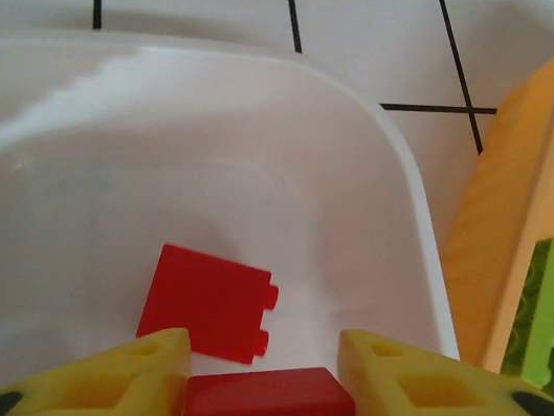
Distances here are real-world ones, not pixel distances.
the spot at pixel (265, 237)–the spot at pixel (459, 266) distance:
3.2 in
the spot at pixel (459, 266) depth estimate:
6.9 in
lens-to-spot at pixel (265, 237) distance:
7.0 in
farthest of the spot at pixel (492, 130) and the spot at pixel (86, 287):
the spot at pixel (492, 130)
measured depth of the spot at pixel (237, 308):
5.4 in
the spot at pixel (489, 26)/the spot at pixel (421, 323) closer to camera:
the spot at pixel (421, 323)
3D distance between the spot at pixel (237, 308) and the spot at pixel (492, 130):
6.9 in
